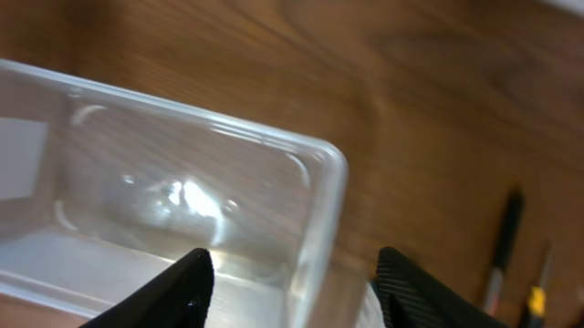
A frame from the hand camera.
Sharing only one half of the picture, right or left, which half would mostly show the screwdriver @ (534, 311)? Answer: right
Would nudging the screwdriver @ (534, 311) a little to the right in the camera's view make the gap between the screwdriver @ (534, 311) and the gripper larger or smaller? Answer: larger
